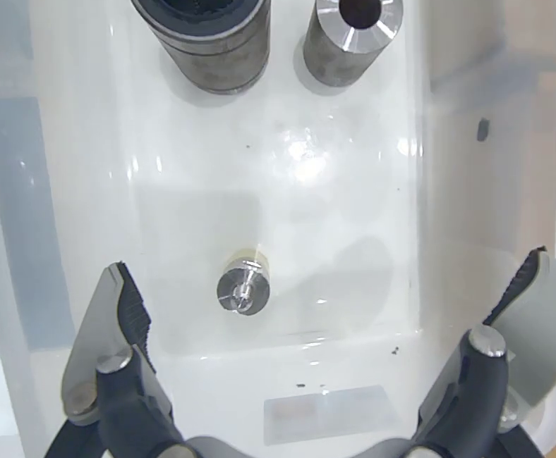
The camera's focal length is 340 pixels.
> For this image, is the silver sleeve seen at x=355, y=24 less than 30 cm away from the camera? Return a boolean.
true
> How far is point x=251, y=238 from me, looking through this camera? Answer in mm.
204
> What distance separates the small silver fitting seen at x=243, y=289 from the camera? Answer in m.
0.154
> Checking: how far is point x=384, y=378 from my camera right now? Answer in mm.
214
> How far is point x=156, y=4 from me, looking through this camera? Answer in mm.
124
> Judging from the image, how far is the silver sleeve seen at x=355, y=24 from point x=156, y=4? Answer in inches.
3.3
